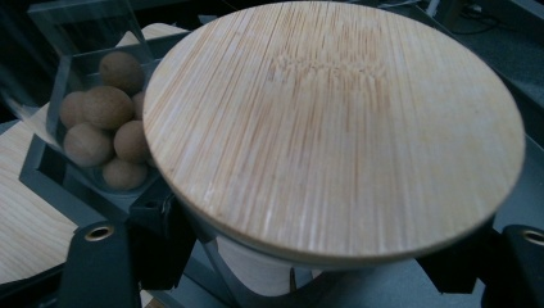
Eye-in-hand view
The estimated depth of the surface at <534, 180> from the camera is 16 cm.
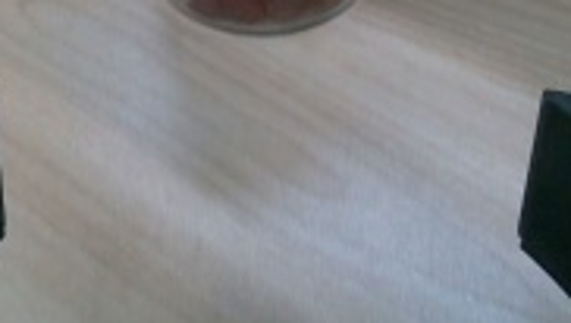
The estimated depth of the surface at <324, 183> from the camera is 16 cm.
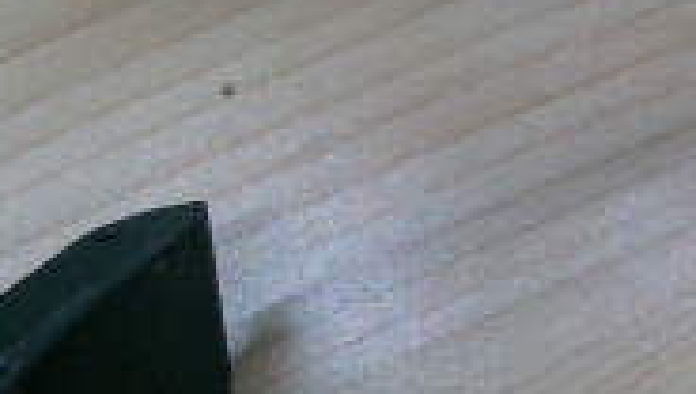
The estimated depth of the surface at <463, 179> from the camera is 12 cm.
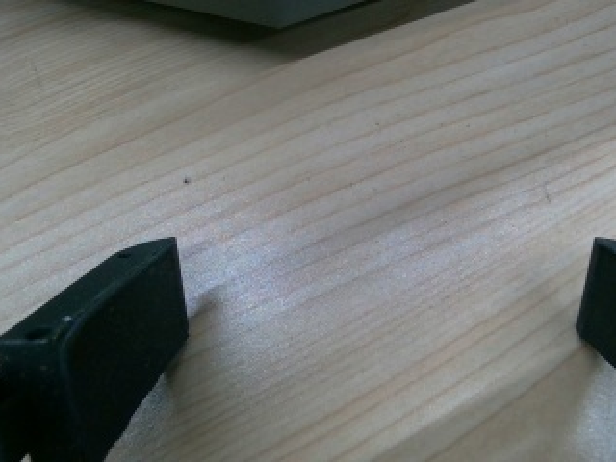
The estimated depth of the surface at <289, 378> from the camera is 10 cm.
